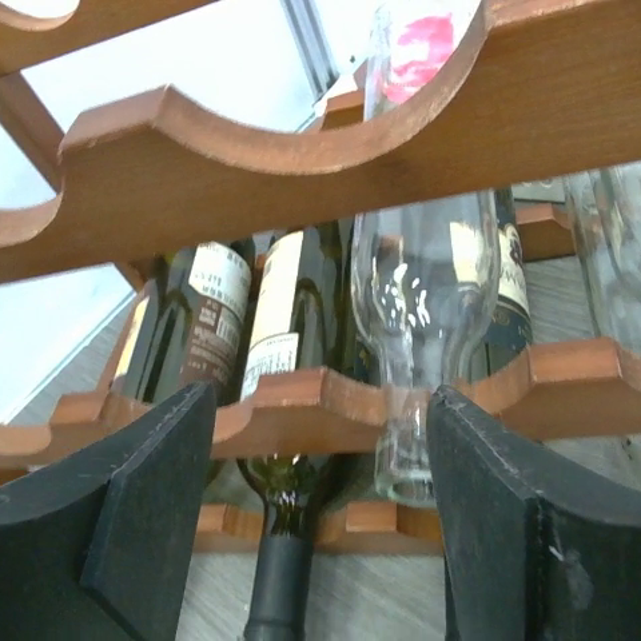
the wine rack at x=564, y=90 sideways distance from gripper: right by 4.8 cm
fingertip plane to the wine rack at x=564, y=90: 2.1 cm
